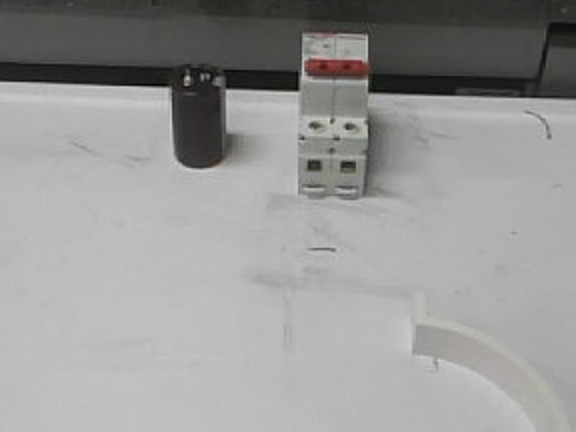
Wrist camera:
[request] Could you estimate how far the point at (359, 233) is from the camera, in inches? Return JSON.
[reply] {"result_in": 19.8}
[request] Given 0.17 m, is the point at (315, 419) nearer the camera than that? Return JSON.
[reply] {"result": false}
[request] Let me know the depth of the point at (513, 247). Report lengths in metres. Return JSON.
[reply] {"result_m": 0.497}
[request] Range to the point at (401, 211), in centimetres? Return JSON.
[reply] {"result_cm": 51.6}
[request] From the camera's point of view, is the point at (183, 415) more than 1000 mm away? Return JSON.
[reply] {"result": false}
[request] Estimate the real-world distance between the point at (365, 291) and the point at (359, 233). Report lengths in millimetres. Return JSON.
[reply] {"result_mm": 39}
